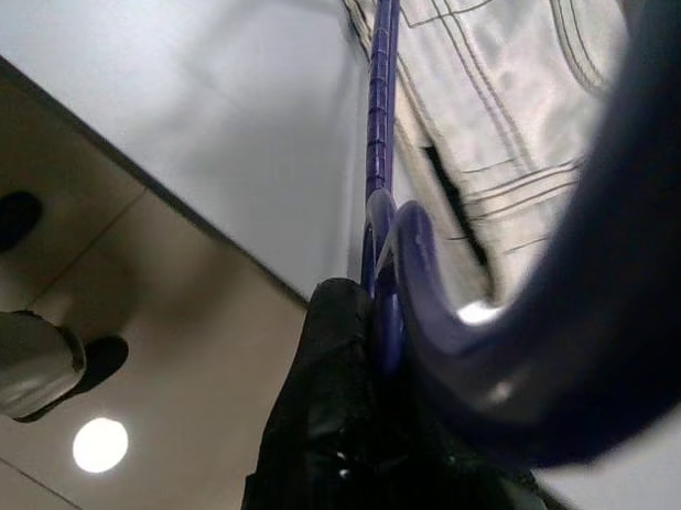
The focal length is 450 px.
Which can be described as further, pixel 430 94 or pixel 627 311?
pixel 430 94

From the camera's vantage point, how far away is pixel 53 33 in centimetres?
14.2

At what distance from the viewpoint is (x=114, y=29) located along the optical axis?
0.15 meters

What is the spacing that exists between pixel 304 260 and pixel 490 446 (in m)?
0.10

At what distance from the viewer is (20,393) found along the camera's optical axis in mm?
421

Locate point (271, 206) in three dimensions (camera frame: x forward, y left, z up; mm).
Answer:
(159, 25, 17)

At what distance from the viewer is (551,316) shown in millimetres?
65

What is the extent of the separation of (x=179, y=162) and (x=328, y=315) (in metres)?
0.10

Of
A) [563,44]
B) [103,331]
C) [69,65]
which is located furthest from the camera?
[103,331]

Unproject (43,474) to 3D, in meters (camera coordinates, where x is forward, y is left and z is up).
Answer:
(0.711, 0.479, -0.353)

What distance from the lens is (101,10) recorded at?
0.486 feet

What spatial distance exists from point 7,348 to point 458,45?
469 millimetres

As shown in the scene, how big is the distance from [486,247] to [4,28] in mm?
187

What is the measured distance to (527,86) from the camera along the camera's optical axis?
19.6 centimetres

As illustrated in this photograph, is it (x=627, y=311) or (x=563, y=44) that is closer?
(x=627, y=311)

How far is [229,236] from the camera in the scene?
154 mm

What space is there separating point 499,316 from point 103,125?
0.445 feet

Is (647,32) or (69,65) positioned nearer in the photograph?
(647,32)

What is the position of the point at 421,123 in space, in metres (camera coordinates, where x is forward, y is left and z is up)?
(0.185, -0.033, 0.054)

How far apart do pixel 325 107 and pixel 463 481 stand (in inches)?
5.54

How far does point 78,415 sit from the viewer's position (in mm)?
736

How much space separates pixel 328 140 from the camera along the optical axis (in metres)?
0.17

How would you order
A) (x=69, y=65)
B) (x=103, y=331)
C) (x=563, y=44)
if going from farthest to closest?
(x=103, y=331), (x=563, y=44), (x=69, y=65)
